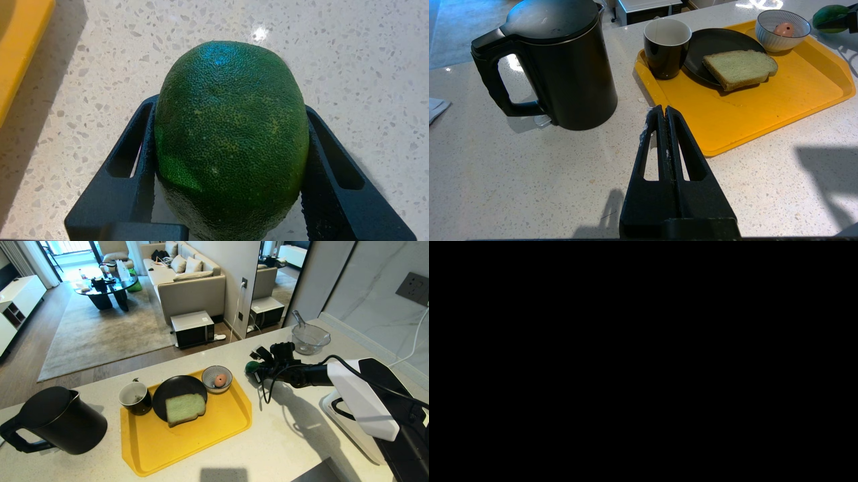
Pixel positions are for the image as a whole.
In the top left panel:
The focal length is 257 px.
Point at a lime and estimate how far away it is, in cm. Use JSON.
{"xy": [229, 142], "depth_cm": 7.8}
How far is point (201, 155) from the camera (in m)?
0.080
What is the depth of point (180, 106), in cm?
8.5
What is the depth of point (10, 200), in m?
0.130
